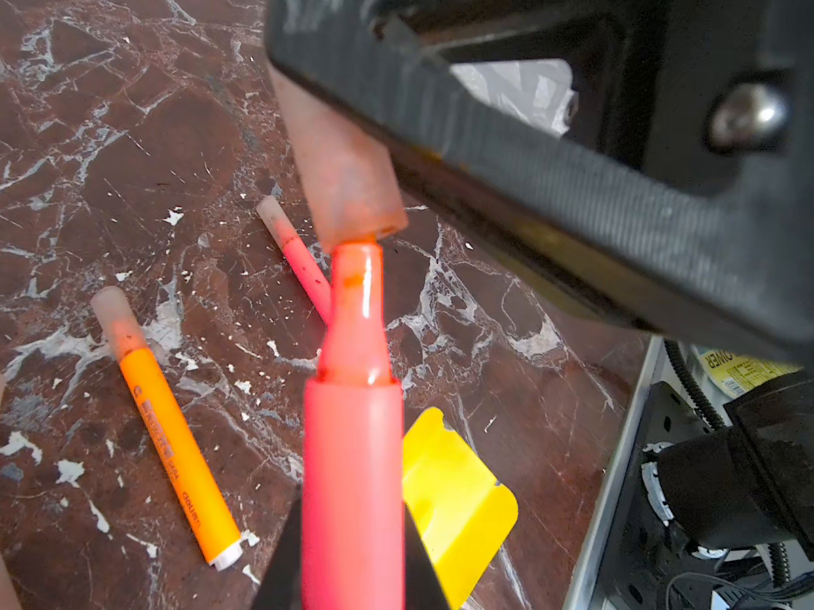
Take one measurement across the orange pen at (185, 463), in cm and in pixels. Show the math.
Real size ≈ 13.5 cm
Edges: (106, 287), (231, 565)
Size in pixels = √((231 − 106)² + (565 − 287)²) = 305 px
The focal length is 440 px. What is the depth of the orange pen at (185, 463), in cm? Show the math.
Distance = focal length × real size / size in pixels = 440 × 13.5 / 305 = 19.5 cm
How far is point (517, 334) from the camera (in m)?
0.355
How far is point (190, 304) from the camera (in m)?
0.250
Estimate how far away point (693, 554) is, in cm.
29.5
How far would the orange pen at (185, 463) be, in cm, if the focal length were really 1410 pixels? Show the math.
Distance = focal length × real size / size in pixels = 1410 × 13.5 / 305 = 62.4 cm
